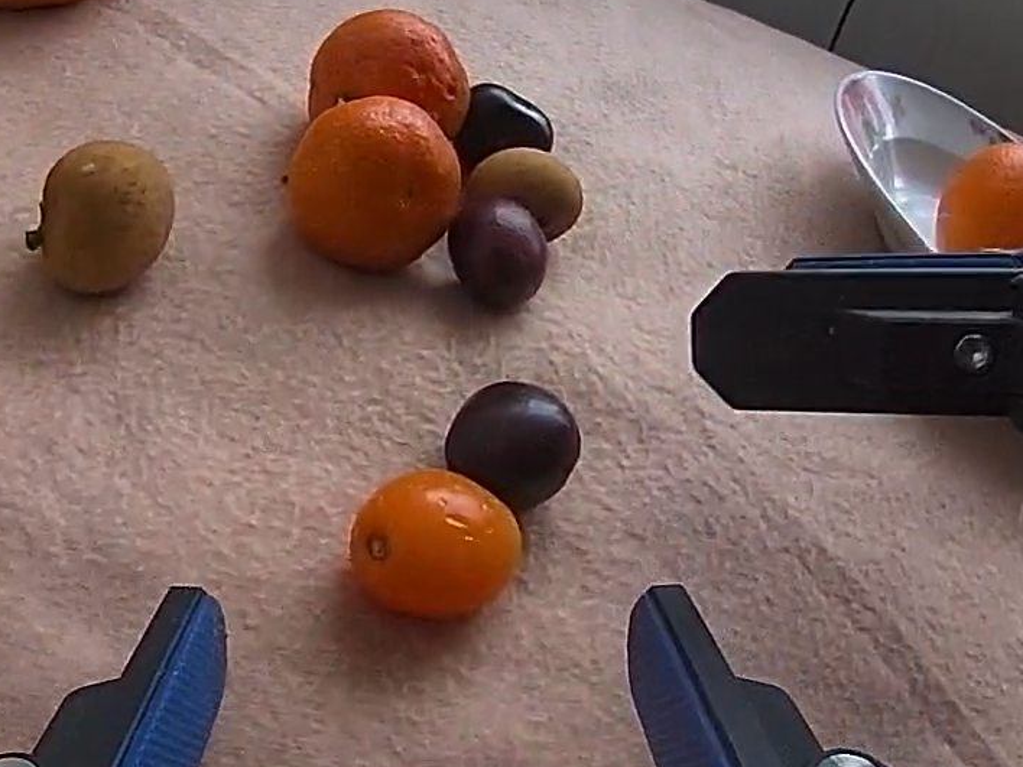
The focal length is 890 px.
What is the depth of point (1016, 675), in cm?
16.3
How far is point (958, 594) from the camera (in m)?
0.175
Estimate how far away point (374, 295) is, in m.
0.185
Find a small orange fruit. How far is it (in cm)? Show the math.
Position in the image: (432, 539)
Edge pixels: (360, 510), (507, 584)
Size in pixels = sqrt((507 - 360)**2 + (584 - 510)**2) = 165 px
Actual size ~ 2.5 cm
Distance = focal length * actual size / size in pixels = 890 * 2.5 / 165 = 13.5 cm
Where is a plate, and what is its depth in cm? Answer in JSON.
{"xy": [906, 135], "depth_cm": 30.2}
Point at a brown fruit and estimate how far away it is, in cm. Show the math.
Position in the image: (520, 174)
Edge pixels: (478, 163), (582, 211)
Size in pixels = sqrt((582 - 478)**2 + (211 - 163)**2) = 115 px
Actual size ~ 2.7 cm
Distance = focal length * actual size / size in pixels = 890 * 2.7 / 115 = 20.9 cm
